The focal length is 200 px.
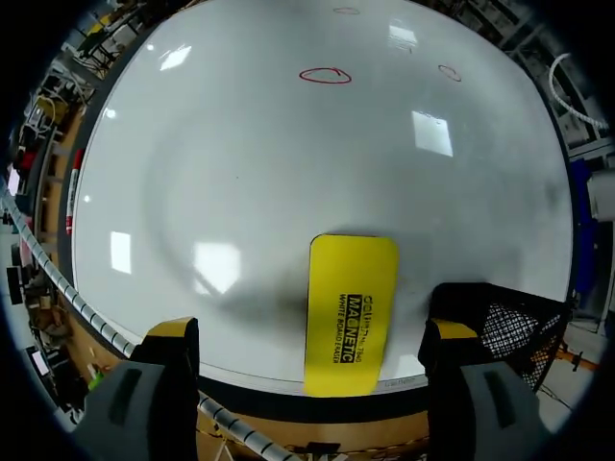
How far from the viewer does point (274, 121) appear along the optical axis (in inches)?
5.29

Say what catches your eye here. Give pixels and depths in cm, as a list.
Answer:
- eraser (351, 311): 10.7 cm

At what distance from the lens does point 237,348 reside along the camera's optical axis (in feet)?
0.433

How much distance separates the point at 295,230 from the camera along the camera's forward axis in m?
0.133

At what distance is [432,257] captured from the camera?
0.435 feet

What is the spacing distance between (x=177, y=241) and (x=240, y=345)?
0.094 meters

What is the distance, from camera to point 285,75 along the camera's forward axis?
135 millimetres

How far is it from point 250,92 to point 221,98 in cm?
2.7

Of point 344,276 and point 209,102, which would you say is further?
point 209,102

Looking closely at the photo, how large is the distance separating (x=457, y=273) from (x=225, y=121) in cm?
22.6

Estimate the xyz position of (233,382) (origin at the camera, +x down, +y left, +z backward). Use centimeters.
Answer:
(12.8, 6.9, -13.1)

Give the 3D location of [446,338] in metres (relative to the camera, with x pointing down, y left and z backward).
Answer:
(0.052, -0.067, -0.076)

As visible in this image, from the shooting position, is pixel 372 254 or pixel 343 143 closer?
pixel 372 254

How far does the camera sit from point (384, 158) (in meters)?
0.134

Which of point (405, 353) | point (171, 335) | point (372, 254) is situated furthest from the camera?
point (405, 353)

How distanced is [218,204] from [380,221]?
114mm

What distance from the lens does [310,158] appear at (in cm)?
13.4

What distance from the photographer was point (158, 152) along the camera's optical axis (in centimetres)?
13.4
